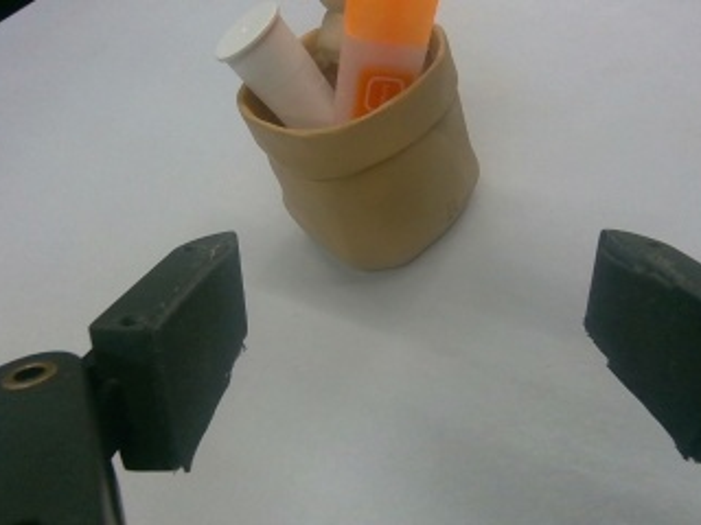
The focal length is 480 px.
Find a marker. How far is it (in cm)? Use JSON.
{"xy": [259, 49], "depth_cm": 15.4}
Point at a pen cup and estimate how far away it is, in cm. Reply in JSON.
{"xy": [377, 173], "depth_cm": 16.1}
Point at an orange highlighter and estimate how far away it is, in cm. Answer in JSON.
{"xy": [388, 25], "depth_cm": 13.9}
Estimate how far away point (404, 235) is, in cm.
18.6
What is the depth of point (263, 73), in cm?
16.1
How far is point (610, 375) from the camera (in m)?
0.16
